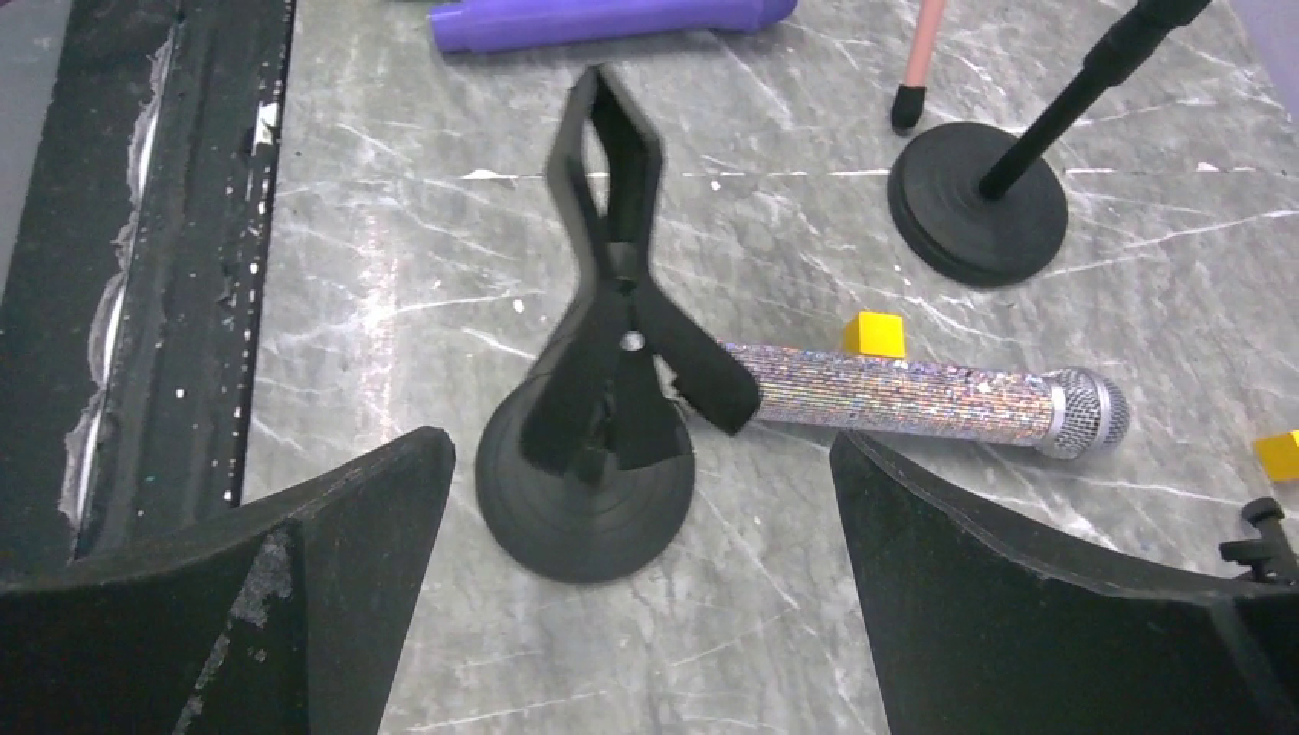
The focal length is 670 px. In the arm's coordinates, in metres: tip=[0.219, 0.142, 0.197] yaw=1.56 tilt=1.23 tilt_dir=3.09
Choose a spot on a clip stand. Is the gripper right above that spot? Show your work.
Clip stand: pixel (607, 521)
Where the gripper would land: (635, 447)
Error right in the picture: about 0.001 m
Error up in the picture: about 0.007 m (measured parallel to the ground, though from here the point appears below the landing spot)
Picture right, in the arm's axes = (cos(yaw), sin(yaw)) = (cos(1.56), sin(1.56)) = (0.011, 1.000)
Picture up, in the arm's axes = (-sin(yaw), cos(yaw)) = (-1.000, 0.011)
Move = error right * picture right + error up * picture up = 0.001 * (0.011, 1.000) + 0.007 * (-1.000, 0.011) = (-0.007, 0.001) m
New position = tip + move = (0.219, 0.142) + (-0.007, 0.001) = (0.212, 0.143) m
Distance to move = sqrt((-0.007)^2 + 0.001^2) = 0.007 m
Lined up (within 0.02 m)? 0.007 < 0.02, so yes
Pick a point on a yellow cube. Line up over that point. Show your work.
Yellow cube: pixel (872, 333)
Where the gripper would land: (635, 447)
Error right in the picture: about 0.141 m
Error up in the picture: about 0.108 m
Picture right, in the arm's axes = (cos(yaw), sin(yaw)) = (cos(1.56), sin(1.56)) = (0.011, 1.000)
Picture up, in the arm's axes = (-sin(yaw), cos(yaw)) = (-1.000, 0.011)
Move = error right * picture right + error up * picture up = 0.141 * (0.011, 1.000) + 0.108 * (-1.000, 0.011) = (-0.106, 0.142) m
New position = tip + move = (0.219, 0.142) + (-0.106, 0.142) = (0.113, 0.284) m
Distance to move = sqrt((-0.106)^2 + 0.142^2) = 0.177 m
Lined up already (within 0.02 m)? 0.177 >= 0.02, so no
